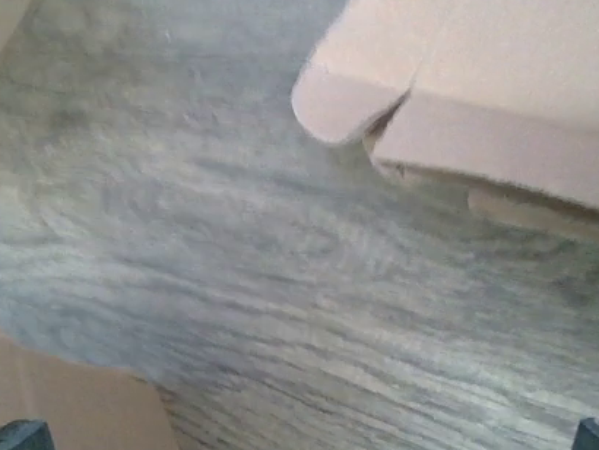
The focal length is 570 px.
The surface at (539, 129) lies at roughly 0.236 m from the camera.
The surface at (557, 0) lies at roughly 0.261 m from the camera.
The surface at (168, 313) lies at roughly 0.297 m from the camera.
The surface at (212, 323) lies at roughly 0.283 m from the camera.
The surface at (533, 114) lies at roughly 0.244 m from the camera.
